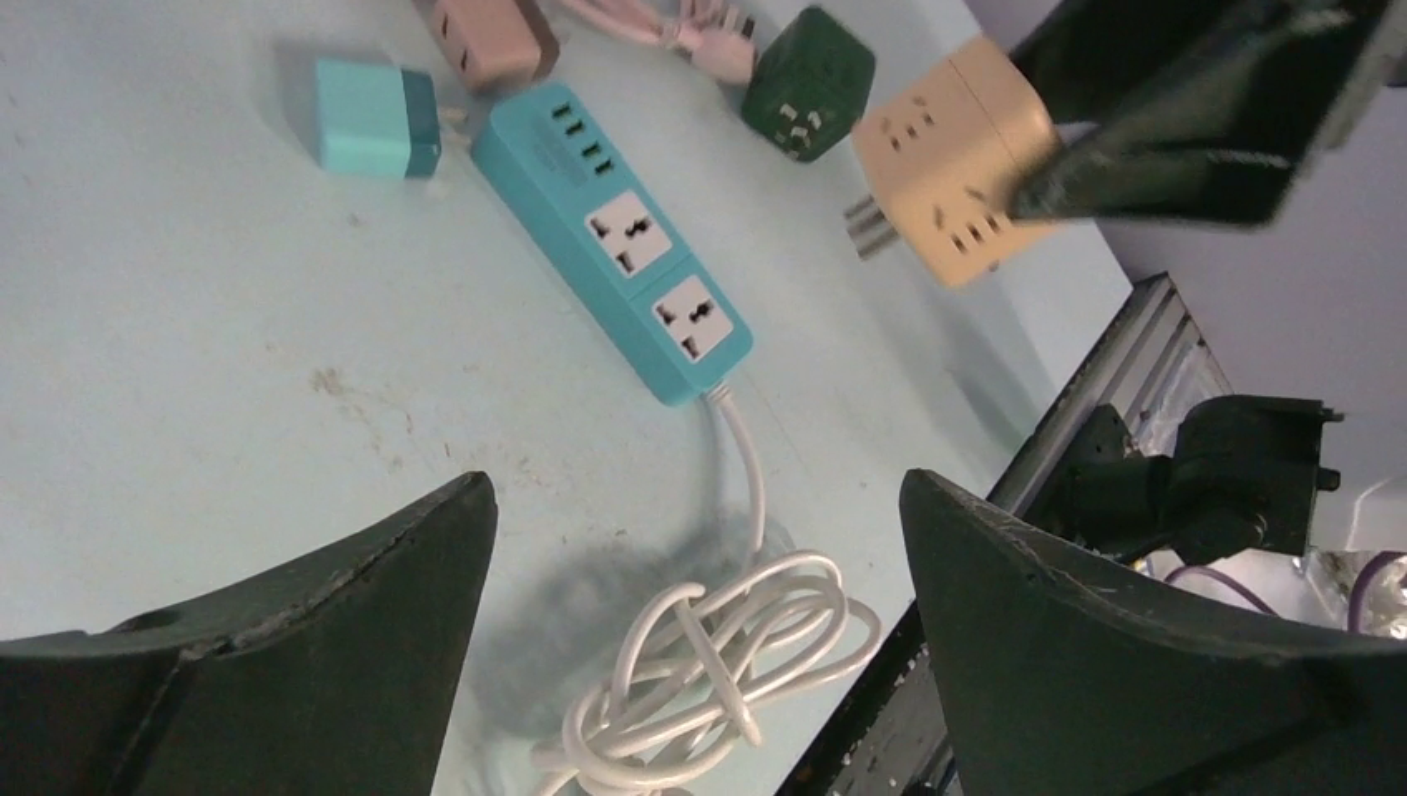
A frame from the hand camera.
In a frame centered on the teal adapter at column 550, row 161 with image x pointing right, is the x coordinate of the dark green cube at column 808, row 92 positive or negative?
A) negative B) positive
B
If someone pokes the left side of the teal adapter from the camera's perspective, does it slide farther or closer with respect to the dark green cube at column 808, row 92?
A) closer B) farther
A
